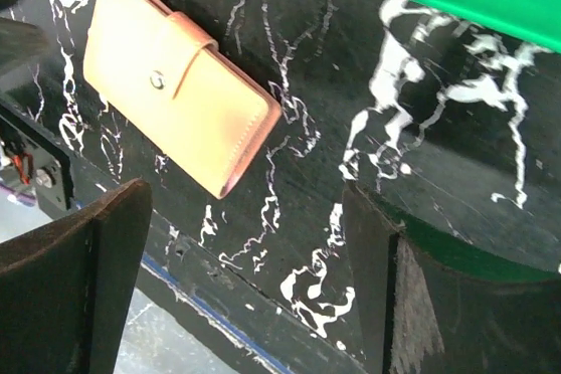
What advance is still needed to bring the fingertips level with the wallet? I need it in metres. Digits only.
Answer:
0.074
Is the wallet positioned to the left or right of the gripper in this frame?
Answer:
left
